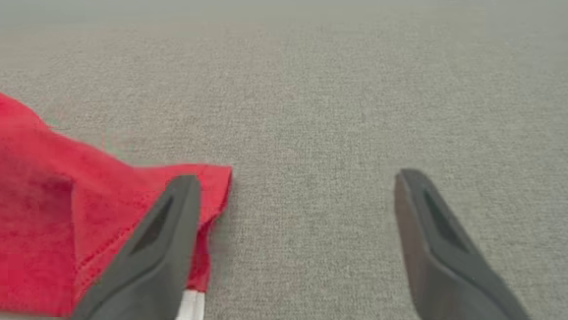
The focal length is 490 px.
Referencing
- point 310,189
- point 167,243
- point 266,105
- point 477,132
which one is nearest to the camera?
point 167,243

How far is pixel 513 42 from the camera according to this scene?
0.347 meters

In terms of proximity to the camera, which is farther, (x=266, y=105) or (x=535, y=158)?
(x=266, y=105)

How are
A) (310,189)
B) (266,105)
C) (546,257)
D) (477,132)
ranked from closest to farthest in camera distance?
1. (546,257)
2. (310,189)
3. (477,132)
4. (266,105)

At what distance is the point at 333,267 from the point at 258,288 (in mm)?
32

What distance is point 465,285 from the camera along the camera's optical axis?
0.076m

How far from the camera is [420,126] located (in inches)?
10.66

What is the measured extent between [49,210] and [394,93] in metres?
0.206

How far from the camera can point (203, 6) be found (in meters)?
0.771

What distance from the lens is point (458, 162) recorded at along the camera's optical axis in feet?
0.809

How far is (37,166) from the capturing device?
0.175m

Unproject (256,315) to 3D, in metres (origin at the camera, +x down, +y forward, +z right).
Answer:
(0.061, 0.192, -0.011)

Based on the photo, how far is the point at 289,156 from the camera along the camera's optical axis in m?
0.259

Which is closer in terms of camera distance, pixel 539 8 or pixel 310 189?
pixel 310 189

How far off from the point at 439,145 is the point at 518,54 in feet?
0.423

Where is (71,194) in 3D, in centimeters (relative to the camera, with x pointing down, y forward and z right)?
(1.2, 17.1, -7.5)

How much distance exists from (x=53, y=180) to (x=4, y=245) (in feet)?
0.128

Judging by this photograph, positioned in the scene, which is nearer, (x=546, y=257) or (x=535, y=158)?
(x=546, y=257)

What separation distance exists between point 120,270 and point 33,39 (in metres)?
0.431

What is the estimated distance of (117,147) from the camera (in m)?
0.278

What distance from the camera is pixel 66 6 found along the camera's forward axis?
2.609 feet

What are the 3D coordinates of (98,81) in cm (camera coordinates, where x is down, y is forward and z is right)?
(-5.6, 34.6, -13.3)

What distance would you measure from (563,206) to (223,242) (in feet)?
0.514
